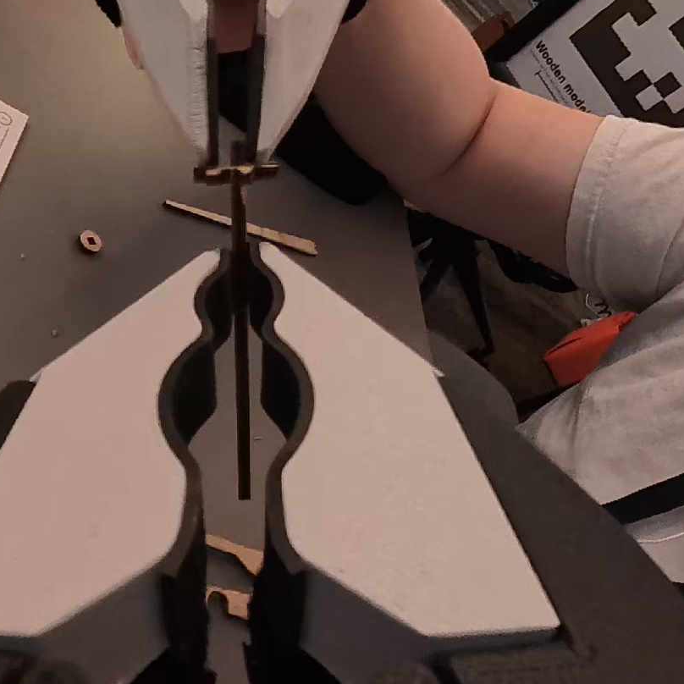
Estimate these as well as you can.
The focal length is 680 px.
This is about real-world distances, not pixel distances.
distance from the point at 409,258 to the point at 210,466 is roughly 251 mm
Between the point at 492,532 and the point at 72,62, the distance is 305 mm.
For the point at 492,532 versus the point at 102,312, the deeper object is the point at 102,312.
